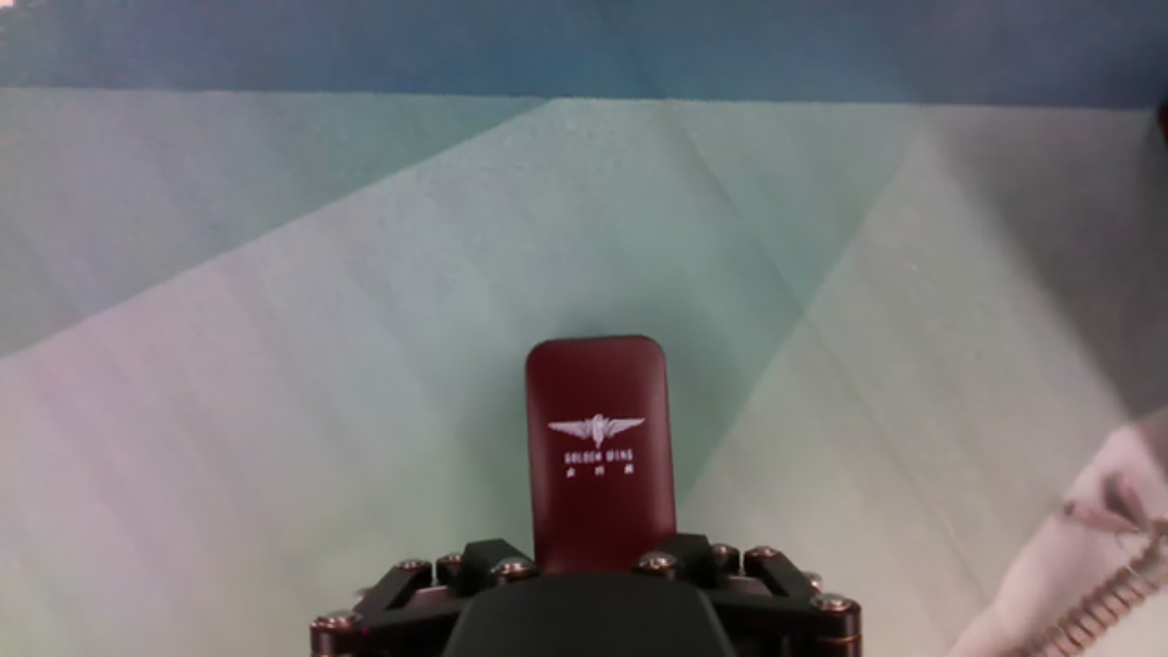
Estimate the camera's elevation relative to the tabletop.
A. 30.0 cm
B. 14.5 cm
A.
